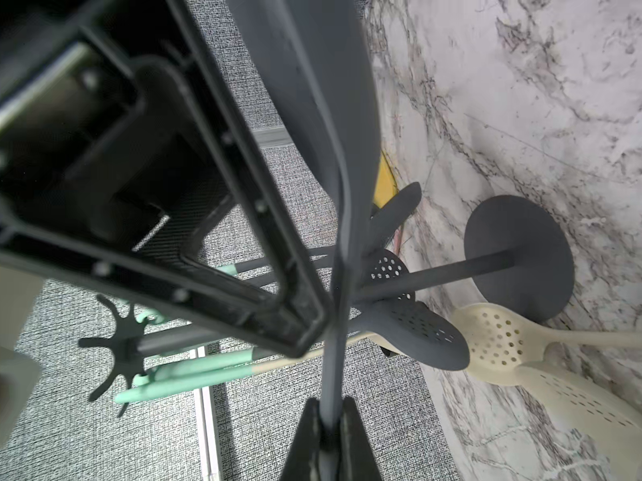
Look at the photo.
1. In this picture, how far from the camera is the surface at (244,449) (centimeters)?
It's 56.6 cm away.
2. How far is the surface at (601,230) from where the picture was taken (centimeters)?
Somewhere near 20.9 cm.
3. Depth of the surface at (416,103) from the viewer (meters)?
Roughly 0.402 m.
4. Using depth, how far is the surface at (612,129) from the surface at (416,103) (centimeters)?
Just about 25.1 cm.
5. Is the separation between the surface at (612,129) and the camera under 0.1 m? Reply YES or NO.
NO.
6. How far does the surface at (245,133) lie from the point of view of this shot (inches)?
The depth is 2.5 in.
